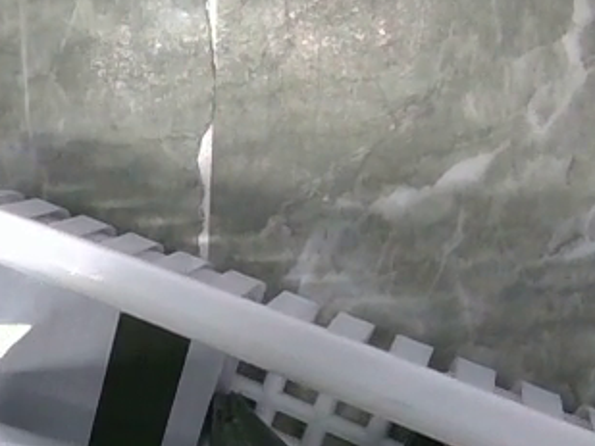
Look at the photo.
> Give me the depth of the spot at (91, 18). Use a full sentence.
Looking through the camera, the spot at (91, 18) is about 14.5cm away.
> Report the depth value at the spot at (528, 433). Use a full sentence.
The camera sees the spot at (528, 433) at a depth of 10.3cm.
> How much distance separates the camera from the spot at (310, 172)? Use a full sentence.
The estimated depth of the spot at (310, 172) from the camera is 14.1cm.
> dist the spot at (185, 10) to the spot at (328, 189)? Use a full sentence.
The spot at (185, 10) and the spot at (328, 189) sit about 3.8cm from each other.
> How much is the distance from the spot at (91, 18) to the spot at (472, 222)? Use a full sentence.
The spot at (91, 18) and the spot at (472, 222) sit about 7.2cm from each other.
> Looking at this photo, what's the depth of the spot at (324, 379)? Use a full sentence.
The spot at (324, 379) lies at roughly 10.5cm from the camera.
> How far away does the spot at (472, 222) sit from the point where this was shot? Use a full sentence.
Looking through the camera, the spot at (472, 222) is about 13.7cm away.
